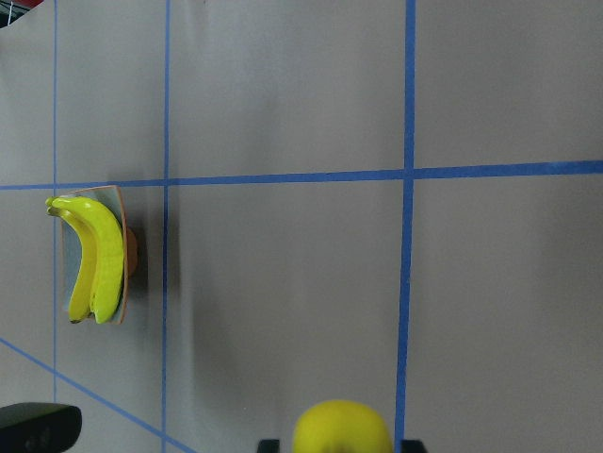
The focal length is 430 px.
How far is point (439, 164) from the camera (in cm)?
40.0
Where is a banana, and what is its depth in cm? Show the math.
Location: (87, 209)
Edges: (76, 196), (118, 301)
Span in pixels = √((118 - 76)² + (301 - 196)²) = 113 px
Actual span ≈ 17.1 cm
Distance = focal length × actual span / span in pixels = 430 × 17.1 / 113 = 65.1 cm
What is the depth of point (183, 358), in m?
0.652
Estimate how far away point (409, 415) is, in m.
0.424
